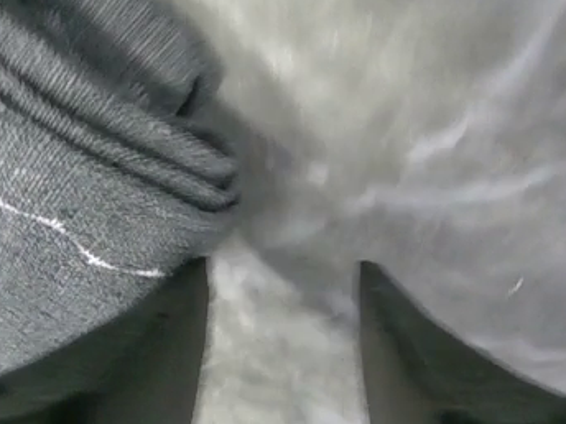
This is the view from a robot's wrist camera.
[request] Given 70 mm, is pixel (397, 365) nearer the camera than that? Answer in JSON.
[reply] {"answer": false}
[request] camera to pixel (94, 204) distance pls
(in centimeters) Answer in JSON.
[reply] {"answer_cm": 12.7}
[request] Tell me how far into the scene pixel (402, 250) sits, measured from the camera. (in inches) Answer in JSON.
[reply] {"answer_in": 6.3}
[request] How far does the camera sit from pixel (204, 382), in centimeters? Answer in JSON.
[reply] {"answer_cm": 19.5}
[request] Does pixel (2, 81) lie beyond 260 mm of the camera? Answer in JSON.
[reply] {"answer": false}
